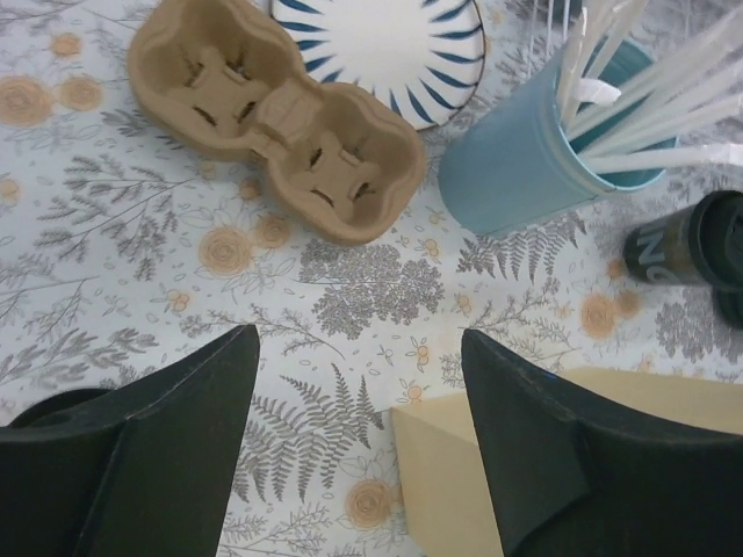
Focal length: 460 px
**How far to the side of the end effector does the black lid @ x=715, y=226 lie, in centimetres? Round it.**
30 centimetres right

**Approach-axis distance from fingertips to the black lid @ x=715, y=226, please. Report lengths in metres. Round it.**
0.20 metres

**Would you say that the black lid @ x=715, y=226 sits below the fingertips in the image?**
no

